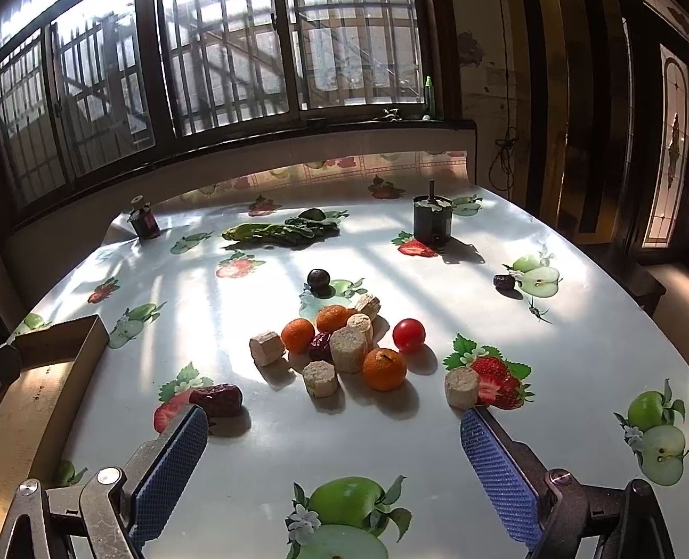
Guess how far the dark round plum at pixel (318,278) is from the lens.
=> 37.5 centimetres
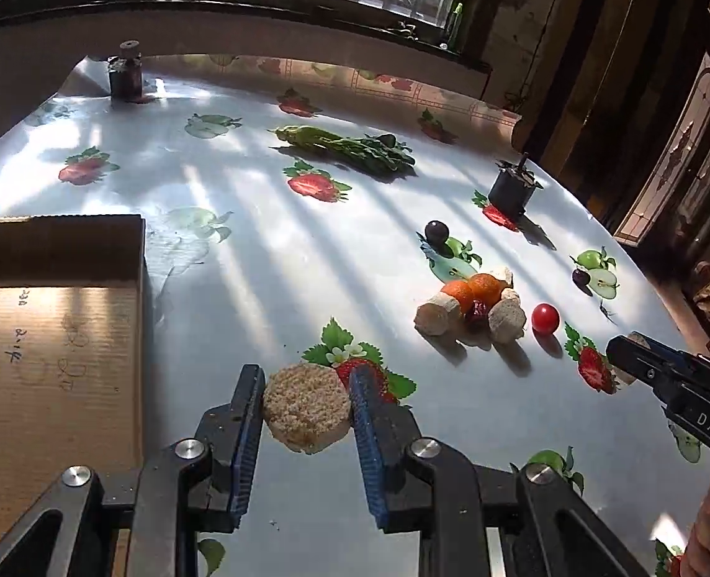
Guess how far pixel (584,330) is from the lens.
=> 37.0 centimetres
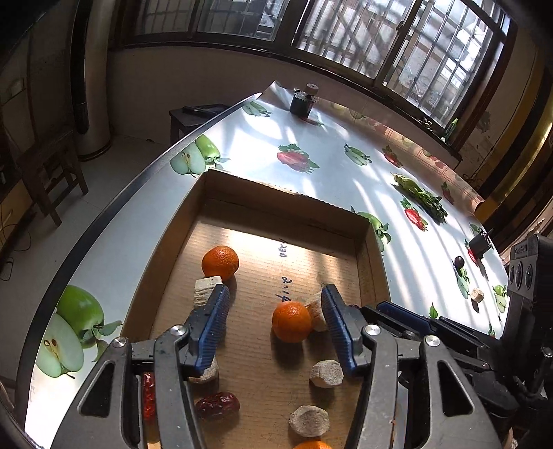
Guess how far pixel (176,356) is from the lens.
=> 6.1 centimetres
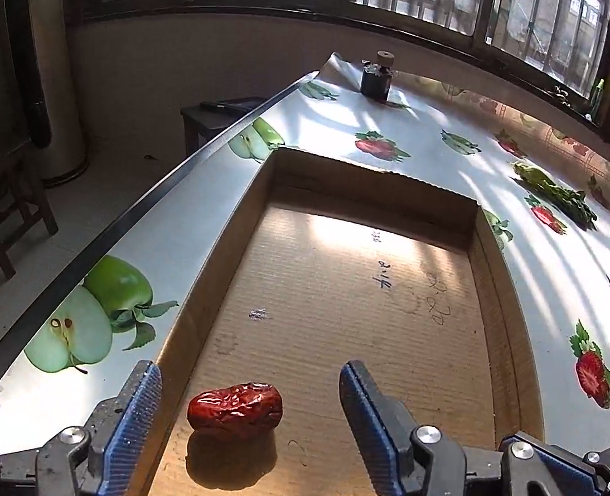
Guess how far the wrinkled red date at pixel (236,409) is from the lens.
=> 13.6 centimetres
